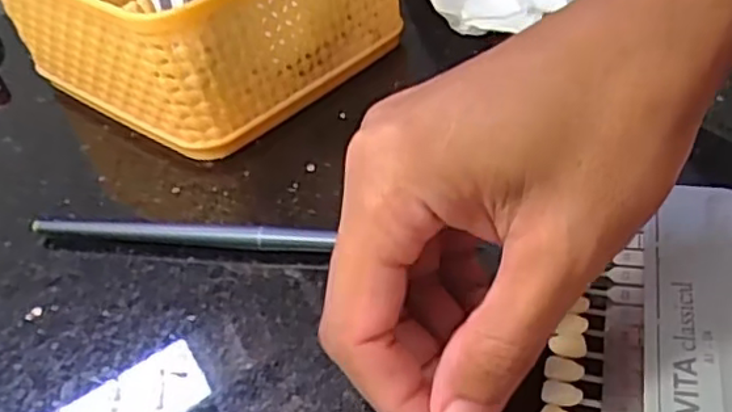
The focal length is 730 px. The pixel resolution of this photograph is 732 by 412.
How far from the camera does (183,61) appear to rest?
29.3cm

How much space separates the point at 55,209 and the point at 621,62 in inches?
9.13

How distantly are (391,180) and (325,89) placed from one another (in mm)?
180

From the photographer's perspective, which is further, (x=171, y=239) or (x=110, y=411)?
(x=110, y=411)

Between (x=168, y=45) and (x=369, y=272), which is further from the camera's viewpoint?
(x=168, y=45)

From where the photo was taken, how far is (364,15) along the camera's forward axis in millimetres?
347

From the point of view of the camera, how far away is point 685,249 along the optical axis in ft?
0.757

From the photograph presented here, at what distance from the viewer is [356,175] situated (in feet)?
0.578

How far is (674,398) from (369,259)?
95 mm

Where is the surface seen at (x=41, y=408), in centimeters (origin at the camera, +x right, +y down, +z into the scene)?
(-9.2, 6.0, 24.1)

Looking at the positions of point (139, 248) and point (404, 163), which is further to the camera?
point (139, 248)

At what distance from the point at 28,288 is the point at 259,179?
8.6cm

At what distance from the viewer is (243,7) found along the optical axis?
300mm

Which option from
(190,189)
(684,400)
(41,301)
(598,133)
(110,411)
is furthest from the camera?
(110,411)

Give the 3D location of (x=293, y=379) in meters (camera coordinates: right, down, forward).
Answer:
(-0.020, 0.053, 0.230)

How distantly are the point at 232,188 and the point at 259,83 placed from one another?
0.150 feet

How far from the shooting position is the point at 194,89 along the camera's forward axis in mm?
301

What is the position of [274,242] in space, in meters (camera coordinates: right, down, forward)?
(-0.030, 0.013, 0.271)

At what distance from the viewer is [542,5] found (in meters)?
0.359

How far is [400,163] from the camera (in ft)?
0.562

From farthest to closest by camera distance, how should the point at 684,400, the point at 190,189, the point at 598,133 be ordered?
1. the point at 190,189
2. the point at 684,400
3. the point at 598,133

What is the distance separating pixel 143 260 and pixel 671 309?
0.185 m

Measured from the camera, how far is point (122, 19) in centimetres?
28.9
